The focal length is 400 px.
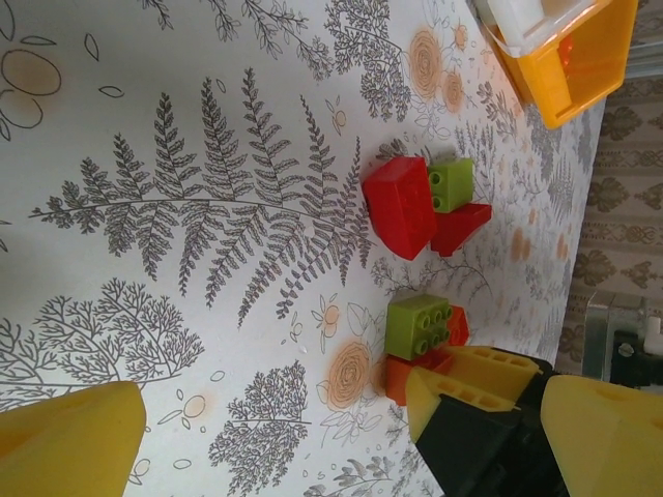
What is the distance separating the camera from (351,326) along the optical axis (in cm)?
22.7

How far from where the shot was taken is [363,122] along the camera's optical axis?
0.21 metres

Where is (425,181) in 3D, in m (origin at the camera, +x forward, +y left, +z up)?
(0.220, -0.049, 0.037)

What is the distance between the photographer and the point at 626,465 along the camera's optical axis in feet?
0.23

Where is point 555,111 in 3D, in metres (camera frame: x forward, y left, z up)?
(0.364, -0.201, 0.126)

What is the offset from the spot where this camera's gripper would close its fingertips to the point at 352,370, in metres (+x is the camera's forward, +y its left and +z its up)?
(0.140, -0.008, -0.036)

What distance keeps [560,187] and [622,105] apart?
364mm

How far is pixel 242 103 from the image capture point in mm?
155

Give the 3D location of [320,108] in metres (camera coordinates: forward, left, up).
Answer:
(0.187, 0.007, 0.065)

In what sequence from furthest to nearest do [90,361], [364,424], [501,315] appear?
[501,315]
[364,424]
[90,361]

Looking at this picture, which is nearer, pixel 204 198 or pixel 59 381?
pixel 59 381

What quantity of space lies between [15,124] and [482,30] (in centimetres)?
31.2

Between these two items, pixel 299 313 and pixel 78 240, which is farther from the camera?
pixel 299 313

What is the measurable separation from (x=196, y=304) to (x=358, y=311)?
0.342 feet

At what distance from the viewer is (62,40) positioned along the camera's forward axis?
0.358ft

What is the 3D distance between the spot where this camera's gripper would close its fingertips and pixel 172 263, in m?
0.08

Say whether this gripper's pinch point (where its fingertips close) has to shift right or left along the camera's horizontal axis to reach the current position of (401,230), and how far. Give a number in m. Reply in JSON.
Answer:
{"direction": "right", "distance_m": 0.033}

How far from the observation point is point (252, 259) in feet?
0.55

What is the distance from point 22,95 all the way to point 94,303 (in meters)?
0.06

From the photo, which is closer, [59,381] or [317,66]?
[59,381]

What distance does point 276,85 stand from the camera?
0.544 ft

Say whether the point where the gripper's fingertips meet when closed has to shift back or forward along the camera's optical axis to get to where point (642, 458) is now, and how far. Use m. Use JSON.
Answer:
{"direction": "back", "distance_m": 0.029}

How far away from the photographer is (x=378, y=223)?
0.728 feet

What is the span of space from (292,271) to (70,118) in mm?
104

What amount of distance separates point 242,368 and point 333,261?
0.226 ft

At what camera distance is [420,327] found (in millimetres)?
247

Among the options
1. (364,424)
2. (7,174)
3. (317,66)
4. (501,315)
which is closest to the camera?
(7,174)
